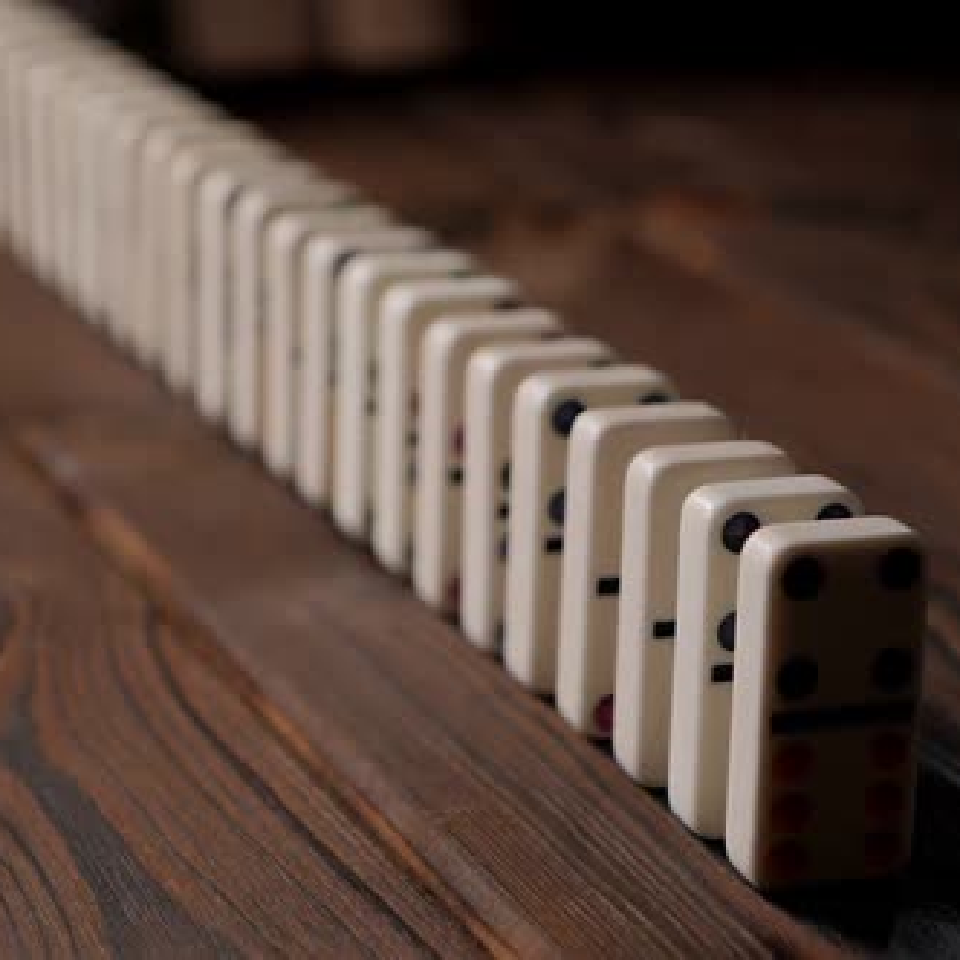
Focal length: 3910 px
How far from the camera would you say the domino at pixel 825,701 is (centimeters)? 50.6 cm
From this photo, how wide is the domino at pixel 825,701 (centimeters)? 2.4 cm
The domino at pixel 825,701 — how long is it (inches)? 1.9 in
